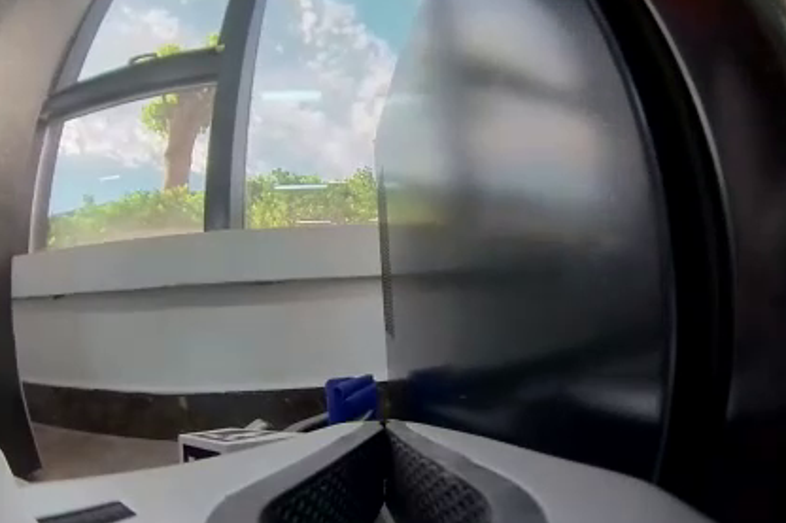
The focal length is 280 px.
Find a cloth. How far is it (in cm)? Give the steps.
Location: (350, 395)
Endpoints: (326, 402), (379, 397)
Size in the image = √((379 - 326)² + (402 - 397)²) = 53 px
Actual size ≈ 5.9 cm
Depth = focal length × actual size / size in the image = 280 × 5.9 / 53 = 31.2 cm
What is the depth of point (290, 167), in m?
0.82
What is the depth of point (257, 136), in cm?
79.7
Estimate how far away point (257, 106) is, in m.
0.80
